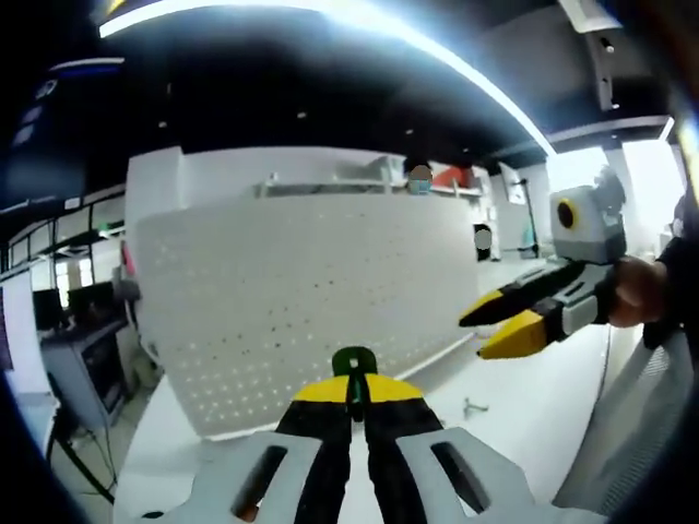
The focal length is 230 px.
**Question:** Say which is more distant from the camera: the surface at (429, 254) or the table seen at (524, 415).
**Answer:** the surface at (429, 254)

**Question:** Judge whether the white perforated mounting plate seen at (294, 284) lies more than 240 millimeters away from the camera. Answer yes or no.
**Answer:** yes

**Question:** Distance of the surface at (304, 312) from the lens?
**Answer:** 343 millimeters

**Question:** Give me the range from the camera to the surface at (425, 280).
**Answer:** 465 millimeters

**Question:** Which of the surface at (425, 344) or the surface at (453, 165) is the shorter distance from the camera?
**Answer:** the surface at (425, 344)

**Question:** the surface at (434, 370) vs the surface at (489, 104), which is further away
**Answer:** the surface at (489, 104)

